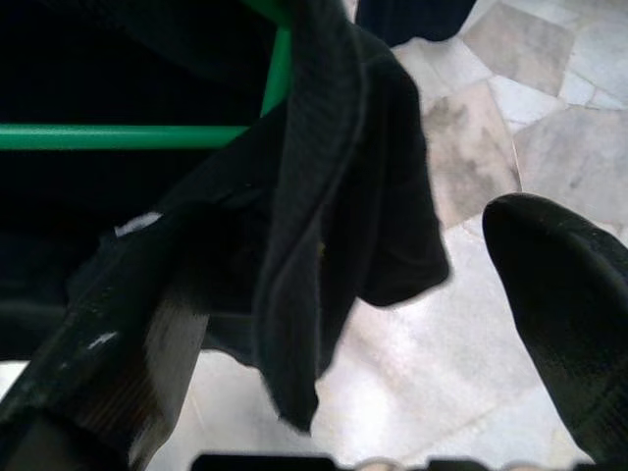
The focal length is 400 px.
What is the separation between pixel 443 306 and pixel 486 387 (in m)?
0.147

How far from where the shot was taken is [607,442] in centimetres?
6.5

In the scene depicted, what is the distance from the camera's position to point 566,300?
0.234ft

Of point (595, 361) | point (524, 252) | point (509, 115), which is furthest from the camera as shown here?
point (509, 115)

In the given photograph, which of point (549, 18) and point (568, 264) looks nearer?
point (568, 264)

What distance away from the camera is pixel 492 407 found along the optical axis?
670 millimetres

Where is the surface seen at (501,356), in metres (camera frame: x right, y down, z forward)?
(0.311, 0.215, 0.683)

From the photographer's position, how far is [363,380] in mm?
696

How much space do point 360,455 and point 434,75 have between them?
847 mm

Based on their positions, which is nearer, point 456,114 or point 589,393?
point 589,393

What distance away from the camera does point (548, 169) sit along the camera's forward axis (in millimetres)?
858

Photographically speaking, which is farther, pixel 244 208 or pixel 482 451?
pixel 482 451

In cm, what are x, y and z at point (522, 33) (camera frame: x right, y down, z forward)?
(52.2, -51.0, 103.2)

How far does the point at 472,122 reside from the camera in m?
0.914

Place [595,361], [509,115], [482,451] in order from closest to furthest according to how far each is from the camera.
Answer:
[595,361] → [482,451] → [509,115]

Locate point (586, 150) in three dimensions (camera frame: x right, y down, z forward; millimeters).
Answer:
(582, -176, 875)

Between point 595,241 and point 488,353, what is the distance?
0.693 meters

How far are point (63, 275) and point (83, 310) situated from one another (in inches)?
3.29

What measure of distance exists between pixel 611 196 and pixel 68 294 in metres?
0.986

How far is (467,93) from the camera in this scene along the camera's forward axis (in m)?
0.950

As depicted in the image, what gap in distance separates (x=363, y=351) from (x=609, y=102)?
81.1 cm

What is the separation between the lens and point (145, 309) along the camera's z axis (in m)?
0.059

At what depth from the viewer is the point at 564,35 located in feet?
3.355
